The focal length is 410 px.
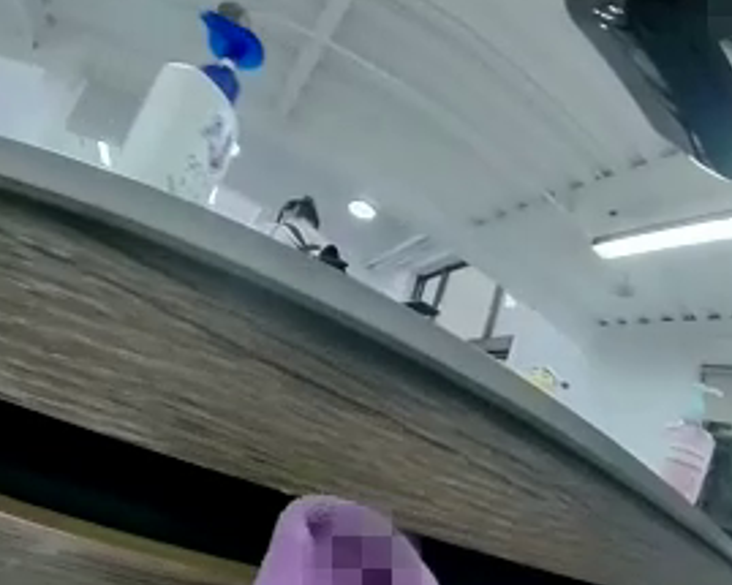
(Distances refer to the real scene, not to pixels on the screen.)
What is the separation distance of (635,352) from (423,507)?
4709mm

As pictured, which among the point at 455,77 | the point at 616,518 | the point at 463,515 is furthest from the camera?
the point at 455,77

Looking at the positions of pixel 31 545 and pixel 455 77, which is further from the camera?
pixel 455 77

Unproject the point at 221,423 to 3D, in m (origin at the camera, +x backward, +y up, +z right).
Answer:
(-0.102, -0.034, -0.038)

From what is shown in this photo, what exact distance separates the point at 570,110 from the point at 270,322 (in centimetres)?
280.6

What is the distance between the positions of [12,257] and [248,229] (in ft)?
0.208

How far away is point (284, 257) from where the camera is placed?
117 millimetres

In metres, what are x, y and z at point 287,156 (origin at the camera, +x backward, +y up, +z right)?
(-3.476, 1.130, -0.602)

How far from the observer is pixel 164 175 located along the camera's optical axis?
0.191 meters

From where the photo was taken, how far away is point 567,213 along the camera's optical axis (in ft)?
10.086

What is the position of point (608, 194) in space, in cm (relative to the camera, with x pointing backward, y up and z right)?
(-279.1, 70.9, 158.8)

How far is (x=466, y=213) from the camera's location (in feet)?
12.084

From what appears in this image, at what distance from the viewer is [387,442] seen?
4.96 inches

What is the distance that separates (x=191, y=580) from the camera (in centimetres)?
9.1

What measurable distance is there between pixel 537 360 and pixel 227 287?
17.041ft

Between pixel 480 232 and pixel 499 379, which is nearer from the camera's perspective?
pixel 499 379

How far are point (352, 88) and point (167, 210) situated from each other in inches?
117.42

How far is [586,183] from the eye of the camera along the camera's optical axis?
2868 millimetres

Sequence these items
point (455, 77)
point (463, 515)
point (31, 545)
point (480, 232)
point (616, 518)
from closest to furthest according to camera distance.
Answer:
point (31, 545) < point (463, 515) < point (616, 518) < point (455, 77) < point (480, 232)

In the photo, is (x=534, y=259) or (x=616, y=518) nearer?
(x=616, y=518)

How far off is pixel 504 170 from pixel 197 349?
10.696 ft

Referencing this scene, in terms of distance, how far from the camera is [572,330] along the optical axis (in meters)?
4.308

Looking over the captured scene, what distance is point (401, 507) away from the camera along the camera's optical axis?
0.408 ft
